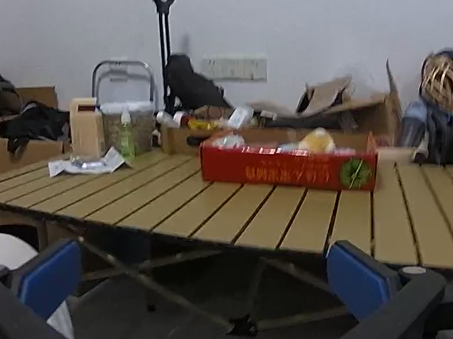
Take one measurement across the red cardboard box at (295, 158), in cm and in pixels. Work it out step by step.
Actual size ~ 32.2 cm
Edges: (200, 153), (376, 163)
Apparent size = sqrt((376 - 200)**2 + (163 - 153)**2) = 176 px
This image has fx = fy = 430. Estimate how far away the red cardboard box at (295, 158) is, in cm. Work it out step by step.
Depth = focal length * actual size / apparent size = 430 * 32.2 / 176 = 78.7 cm
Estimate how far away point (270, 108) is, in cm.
119.3
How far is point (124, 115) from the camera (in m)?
1.019
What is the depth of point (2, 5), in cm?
192.2
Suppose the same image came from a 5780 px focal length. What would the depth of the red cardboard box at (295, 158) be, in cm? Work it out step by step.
Depth = focal length * actual size / apparent size = 5780 * 32.2 / 176 = 1057.5 cm
